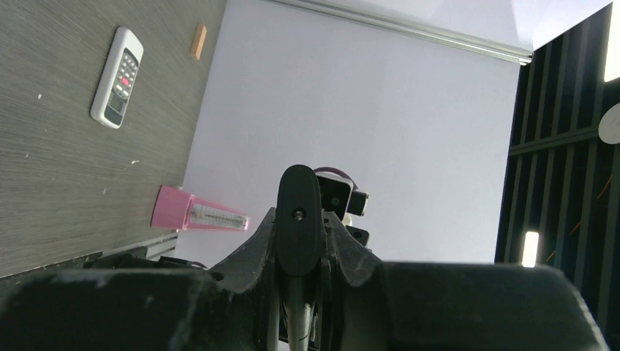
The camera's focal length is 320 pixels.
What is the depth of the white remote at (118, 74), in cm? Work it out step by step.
True size ≈ 13.4 cm
Edge pixels: (103, 124), (132, 33)
Size in the image = sqrt((132 - 103)^2 + (124 - 33)^2) = 96 px
Depth = focal length * true size / size in the image = 320 * 13.4 / 96 = 44.7 cm
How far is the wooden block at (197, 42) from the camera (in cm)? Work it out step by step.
True size ≈ 8.2 cm
Edge pixels: (193, 58), (203, 24)
Size in the image = sqrt((203 - 193)^2 + (58 - 24)^2) = 35 px
Depth = focal length * true size / size in the image = 320 * 8.2 / 35 = 75.0 cm
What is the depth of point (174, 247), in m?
0.864
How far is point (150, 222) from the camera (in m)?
0.669
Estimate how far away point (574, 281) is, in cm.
185.0
